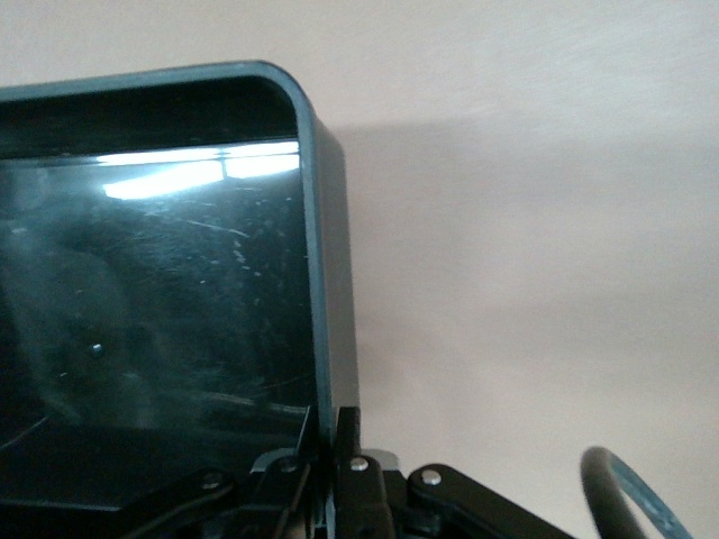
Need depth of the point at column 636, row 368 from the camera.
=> 0.265 m.
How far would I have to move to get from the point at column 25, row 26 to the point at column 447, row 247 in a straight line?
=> 0.249 m.
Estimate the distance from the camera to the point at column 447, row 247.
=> 0.248 m.
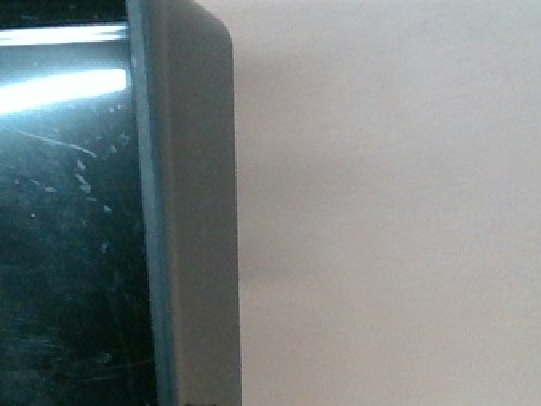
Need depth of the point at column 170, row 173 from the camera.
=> 0.121 m.
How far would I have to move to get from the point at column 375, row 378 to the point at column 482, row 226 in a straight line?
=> 0.114 m.
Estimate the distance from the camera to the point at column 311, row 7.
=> 0.322 m.
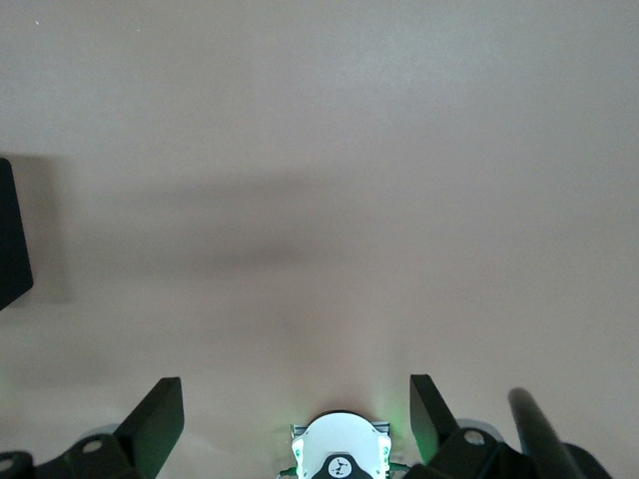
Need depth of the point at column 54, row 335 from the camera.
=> 0.704 m.
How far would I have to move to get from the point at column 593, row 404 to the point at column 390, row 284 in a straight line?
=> 0.450 m.
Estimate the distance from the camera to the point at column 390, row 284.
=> 0.643 m.
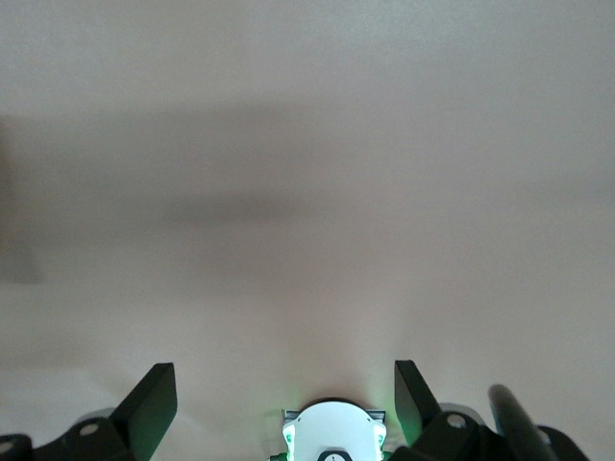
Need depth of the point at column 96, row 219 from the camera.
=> 0.531 m.
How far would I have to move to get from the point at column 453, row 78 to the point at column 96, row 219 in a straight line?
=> 0.510 m.
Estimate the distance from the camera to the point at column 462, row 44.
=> 0.414 m.
